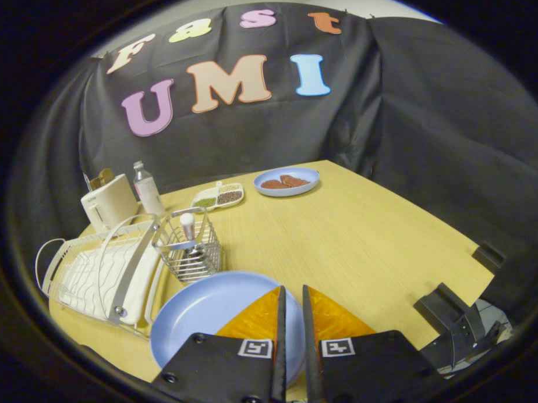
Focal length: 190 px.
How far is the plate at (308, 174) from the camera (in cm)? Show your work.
True size: about 19.3 cm
Edges: (255, 187), (319, 176)
Size in pixels = sqrt((319 - 255)^2 + (187 - 176)^2) = 65 px
Depth = focal length * true size / size in pixels = 190 * 19.3 / 65 = 56.4 cm
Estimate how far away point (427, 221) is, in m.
0.35
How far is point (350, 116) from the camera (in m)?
0.75
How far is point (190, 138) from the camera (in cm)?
64.6
